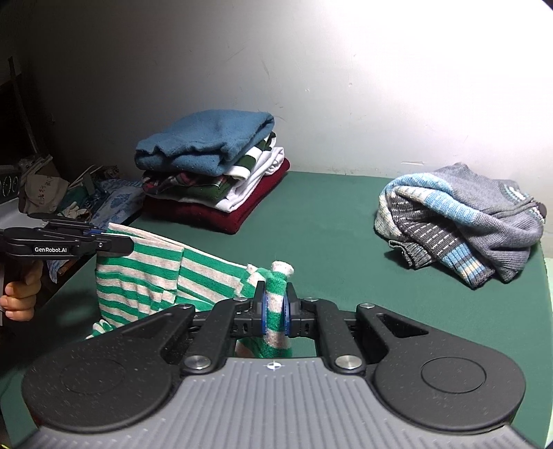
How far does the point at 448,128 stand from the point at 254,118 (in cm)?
33.8

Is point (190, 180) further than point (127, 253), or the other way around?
point (190, 180)

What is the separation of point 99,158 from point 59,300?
91.5 centimetres

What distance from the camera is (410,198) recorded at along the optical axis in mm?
296

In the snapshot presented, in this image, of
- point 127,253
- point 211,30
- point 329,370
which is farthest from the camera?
point 211,30

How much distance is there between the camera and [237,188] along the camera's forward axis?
0.429 metres

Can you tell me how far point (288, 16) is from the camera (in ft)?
1.164

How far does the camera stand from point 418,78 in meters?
0.323

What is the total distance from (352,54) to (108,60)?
808 millimetres

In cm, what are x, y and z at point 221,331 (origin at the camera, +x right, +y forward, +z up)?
(-1.6, 7.2, -3.2)

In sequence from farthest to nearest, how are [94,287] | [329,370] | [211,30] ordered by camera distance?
1. [211,30]
2. [94,287]
3. [329,370]

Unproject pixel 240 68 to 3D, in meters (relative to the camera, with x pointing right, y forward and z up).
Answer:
(-0.071, 0.469, 0.326)

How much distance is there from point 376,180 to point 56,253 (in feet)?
1.621

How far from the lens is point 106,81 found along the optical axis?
0.682 meters

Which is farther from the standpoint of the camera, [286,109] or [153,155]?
[286,109]

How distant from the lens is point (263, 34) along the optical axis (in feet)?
1.305

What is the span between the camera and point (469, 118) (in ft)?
1.017

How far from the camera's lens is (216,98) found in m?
0.541

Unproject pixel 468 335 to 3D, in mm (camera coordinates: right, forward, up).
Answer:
(195, 185, -112)

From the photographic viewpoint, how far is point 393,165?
0.444m

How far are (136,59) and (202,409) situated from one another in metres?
0.845

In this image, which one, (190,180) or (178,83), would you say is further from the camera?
(178,83)

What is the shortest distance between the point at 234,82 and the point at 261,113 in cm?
14.0
